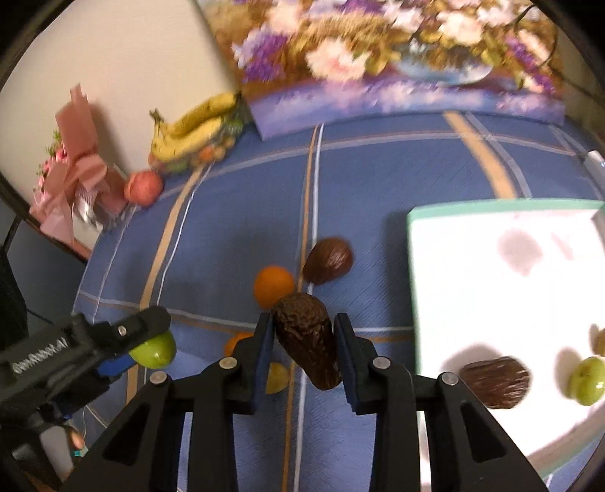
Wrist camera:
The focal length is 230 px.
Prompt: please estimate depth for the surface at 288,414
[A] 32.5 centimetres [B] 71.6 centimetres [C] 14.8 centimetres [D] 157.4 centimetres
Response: C

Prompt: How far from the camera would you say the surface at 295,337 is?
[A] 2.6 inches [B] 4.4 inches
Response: B

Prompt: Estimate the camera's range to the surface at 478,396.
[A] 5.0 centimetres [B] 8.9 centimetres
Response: B

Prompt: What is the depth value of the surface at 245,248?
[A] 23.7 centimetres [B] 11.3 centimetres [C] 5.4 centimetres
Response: A

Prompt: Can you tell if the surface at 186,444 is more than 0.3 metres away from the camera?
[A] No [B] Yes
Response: A

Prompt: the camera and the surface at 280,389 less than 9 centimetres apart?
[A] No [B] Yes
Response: A

